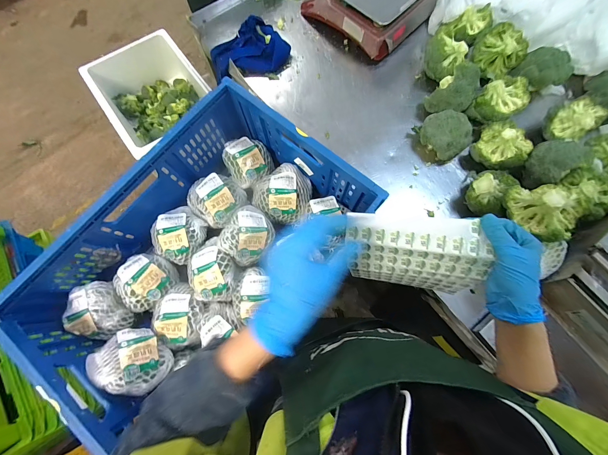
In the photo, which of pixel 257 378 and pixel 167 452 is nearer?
pixel 167 452

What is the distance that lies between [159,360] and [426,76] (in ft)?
3.32

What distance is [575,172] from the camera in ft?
2.10

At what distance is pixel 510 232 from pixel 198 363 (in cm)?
42.0

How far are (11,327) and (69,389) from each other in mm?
147

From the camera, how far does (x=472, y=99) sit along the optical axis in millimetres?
685

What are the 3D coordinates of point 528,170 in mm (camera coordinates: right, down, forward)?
(570, -144, 666)

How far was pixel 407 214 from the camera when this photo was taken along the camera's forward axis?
70.0 centimetres

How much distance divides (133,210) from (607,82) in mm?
1256

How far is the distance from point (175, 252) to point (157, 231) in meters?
0.06

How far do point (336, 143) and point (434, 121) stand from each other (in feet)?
0.82

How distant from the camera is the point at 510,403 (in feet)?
0.74

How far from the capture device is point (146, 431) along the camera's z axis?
26.6cm

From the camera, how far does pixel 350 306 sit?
1352 mm

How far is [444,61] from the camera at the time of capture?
74.3 centimetres

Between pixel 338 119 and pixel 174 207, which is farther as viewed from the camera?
pixel 338 119

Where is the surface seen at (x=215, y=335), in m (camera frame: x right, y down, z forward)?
(-0.176, 0.215, 0.525)

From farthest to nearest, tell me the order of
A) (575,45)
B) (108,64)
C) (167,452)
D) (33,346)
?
(108,64)
(575,45)
(33,346)
(167,452)

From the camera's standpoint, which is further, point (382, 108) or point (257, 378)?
point (382, 108)

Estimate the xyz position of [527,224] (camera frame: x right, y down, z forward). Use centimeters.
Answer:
(48.3, -0.6, 56.8)

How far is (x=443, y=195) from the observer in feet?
2.31

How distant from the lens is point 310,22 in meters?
0.89

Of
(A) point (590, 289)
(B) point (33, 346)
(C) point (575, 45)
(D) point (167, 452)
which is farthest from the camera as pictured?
(C) point (575, 45)
